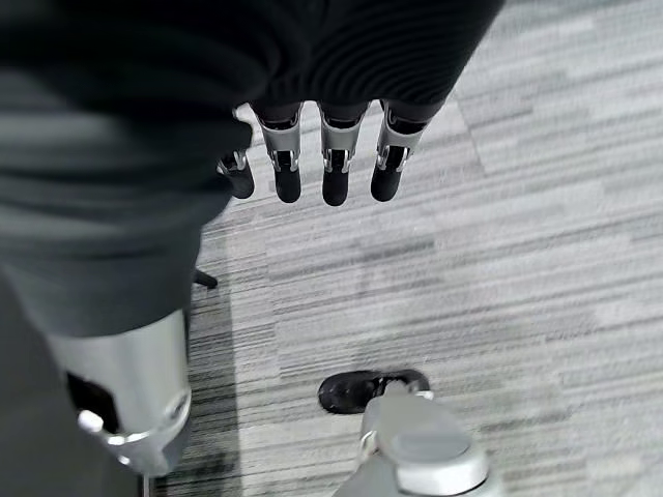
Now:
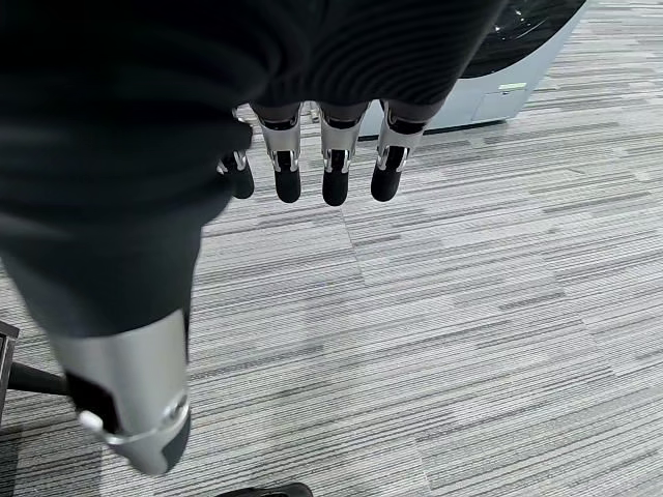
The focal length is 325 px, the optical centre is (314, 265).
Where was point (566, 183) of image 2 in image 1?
out of view
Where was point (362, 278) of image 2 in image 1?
[481, 165]
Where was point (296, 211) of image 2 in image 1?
hidden
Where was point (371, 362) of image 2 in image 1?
[492, 260]
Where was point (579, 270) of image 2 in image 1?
out of view
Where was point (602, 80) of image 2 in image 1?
out of view
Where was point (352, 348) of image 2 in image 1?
[469, 244]
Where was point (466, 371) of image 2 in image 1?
[615, 268]
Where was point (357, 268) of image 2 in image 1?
[476, 155]
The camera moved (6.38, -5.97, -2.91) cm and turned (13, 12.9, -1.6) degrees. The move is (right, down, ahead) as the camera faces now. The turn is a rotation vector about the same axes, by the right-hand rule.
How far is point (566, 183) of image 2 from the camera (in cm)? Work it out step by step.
In image 1: out of view, so can't triangulate
Depth by eye ≈ 91.1 cm
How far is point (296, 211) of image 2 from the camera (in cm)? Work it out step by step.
In image 1: hidden, so can't triangulate
Depth by eye ≈ 82.3 cm
